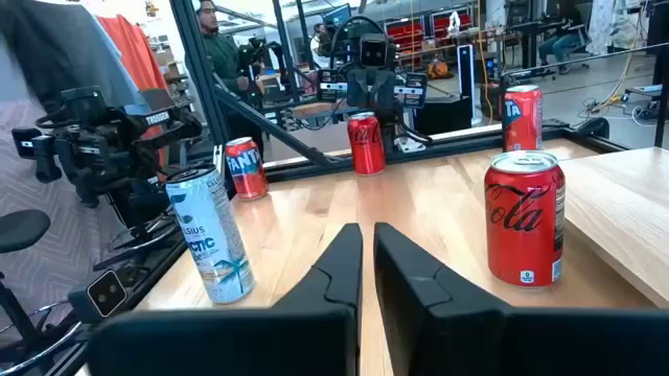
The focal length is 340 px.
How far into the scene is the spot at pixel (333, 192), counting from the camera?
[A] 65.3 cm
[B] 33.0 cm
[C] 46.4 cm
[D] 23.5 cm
A
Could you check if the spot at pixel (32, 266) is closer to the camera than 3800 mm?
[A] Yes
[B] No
A
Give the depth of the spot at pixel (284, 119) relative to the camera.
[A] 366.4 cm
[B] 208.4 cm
B
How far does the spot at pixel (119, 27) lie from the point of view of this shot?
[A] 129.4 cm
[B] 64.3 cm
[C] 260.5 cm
C
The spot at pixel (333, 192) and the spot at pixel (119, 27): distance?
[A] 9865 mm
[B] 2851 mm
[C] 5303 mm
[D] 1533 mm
B
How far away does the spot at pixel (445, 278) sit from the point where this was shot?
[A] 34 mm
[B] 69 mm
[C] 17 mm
B
